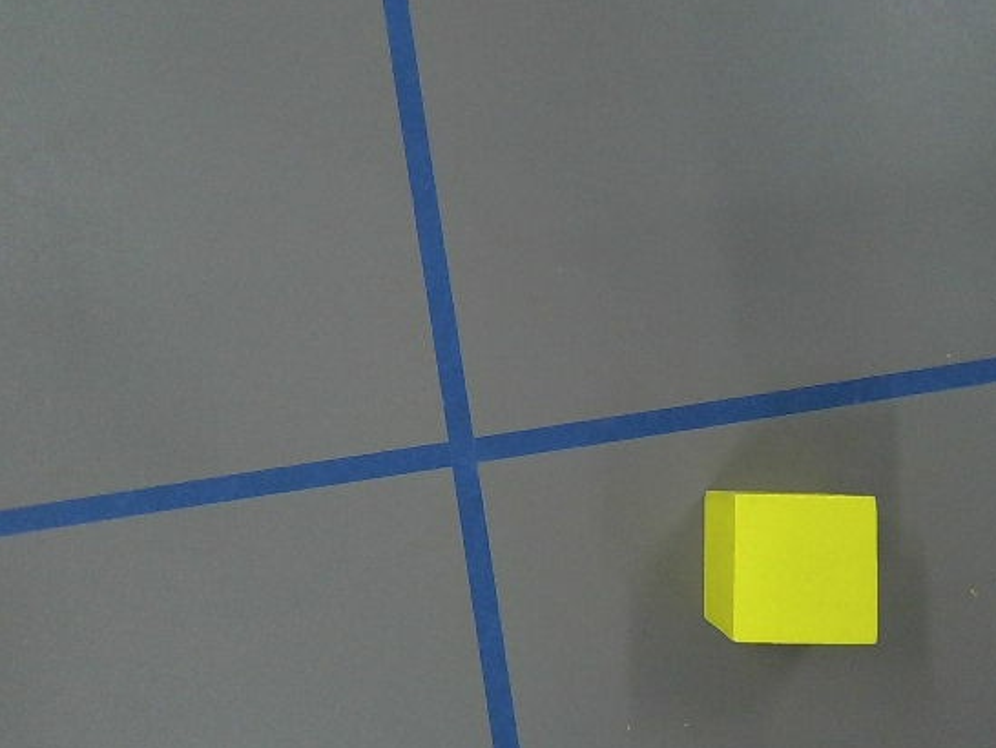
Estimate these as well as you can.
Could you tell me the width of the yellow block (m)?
0.06

